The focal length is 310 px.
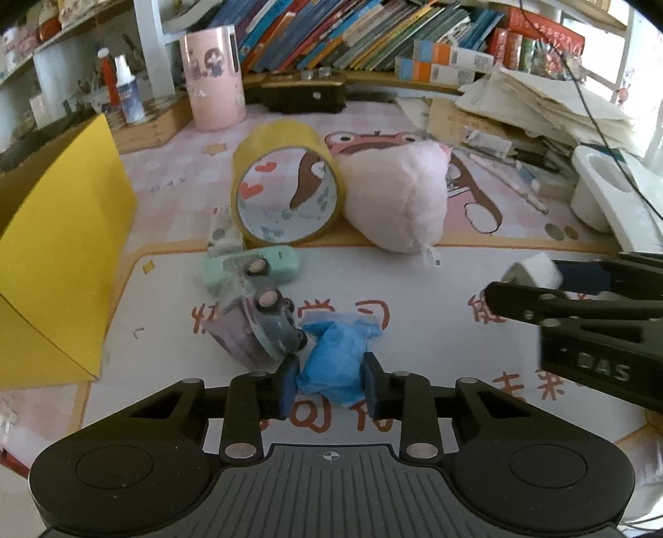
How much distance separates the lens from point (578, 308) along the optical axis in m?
0.093

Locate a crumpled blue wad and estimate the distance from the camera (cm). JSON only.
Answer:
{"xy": [334, 364], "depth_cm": 13.7}

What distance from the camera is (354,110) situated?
0.434 meters

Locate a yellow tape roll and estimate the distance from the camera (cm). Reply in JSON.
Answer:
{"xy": [286, 186], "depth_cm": 29.5}

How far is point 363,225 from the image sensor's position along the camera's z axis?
22.0 cm

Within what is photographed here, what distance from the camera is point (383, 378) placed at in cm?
10.9

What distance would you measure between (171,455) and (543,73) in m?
0.711

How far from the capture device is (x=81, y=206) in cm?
17.4

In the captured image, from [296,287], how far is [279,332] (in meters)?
0.069

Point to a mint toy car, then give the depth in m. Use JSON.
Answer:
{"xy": [253, 271], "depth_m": 0.171}

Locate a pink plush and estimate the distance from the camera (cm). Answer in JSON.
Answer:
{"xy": [398, 195], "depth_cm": 18.7}

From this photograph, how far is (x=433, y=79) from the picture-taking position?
0.448m

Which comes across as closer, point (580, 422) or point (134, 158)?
point (580, 422)

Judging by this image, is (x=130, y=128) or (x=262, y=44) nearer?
(x=130, y=128)

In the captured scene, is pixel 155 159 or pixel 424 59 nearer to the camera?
pixel 155 159

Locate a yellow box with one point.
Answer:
(54, 257)

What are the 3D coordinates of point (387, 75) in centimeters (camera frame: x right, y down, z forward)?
(9.9, -38.6, 46.8)

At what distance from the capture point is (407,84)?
45.2 centimetres

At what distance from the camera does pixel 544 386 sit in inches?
6.50

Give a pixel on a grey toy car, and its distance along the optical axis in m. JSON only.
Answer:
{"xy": [276, 327], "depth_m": 0.151}

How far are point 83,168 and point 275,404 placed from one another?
0.239m

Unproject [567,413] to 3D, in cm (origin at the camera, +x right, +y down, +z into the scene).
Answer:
(15.7, 8.6, 15.1)

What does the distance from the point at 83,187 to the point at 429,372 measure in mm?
288
